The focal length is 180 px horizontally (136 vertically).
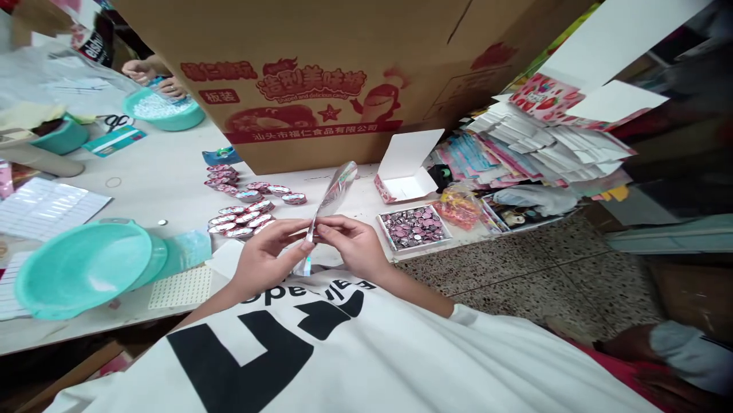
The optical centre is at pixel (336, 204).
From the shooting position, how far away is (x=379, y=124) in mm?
581

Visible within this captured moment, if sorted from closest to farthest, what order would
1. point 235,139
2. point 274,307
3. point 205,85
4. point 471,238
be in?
point 274,307, point 205,85, point 235,139, point 471,238

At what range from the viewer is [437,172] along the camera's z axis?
76.3 centimetres

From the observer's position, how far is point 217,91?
1.276 feet

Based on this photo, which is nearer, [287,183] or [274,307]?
[274,307]

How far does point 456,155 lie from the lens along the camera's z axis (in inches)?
29.08

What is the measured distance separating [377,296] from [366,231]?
10.1 centimetres

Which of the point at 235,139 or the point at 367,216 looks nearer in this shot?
the point at 235,139

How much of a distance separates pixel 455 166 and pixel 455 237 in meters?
0.394

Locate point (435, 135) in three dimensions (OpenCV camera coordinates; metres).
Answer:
(0.323, -0.300, 0.588)

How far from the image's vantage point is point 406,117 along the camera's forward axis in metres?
0.574

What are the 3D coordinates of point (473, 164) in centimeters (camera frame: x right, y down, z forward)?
(52.1, -20.2, 68.2)

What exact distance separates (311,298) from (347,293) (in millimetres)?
42

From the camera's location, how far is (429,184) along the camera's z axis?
0.720m

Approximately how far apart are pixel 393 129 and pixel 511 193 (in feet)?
1.798

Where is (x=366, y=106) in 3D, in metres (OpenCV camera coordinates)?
(0.083, -0.362, 0.500)

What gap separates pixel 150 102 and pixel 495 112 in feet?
4.314

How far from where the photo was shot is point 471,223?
68.9 cm

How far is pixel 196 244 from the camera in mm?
633

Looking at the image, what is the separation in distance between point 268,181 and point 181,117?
0.528m

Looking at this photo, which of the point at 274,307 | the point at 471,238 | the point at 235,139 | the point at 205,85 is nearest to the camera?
the point at 274,307

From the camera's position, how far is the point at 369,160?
0.792 meters

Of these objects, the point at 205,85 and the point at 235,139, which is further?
the point at 235,139
